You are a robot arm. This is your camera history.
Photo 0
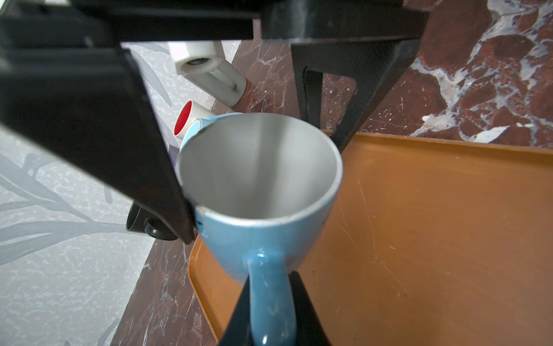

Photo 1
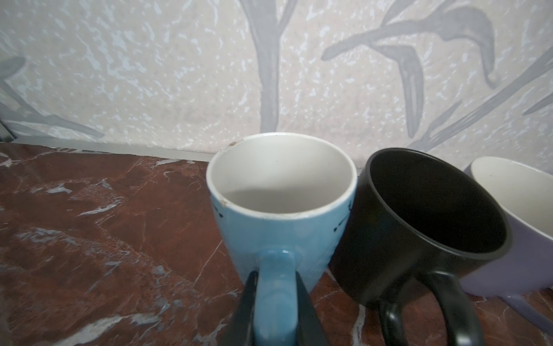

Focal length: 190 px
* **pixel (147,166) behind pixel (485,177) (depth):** 7.7 cm.
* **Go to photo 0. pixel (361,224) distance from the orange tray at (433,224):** 5.2 cm.
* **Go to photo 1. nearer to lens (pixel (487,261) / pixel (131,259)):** Pixel (487,261).
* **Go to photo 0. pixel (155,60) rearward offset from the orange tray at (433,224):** 35.1 cm.
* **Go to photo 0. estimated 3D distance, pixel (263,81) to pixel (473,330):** 40.6 cm.
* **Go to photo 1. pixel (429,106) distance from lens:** 25.1 cm.
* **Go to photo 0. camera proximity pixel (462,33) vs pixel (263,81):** Pixel (462,33).
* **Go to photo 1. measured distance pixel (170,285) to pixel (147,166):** 15.1 cm.
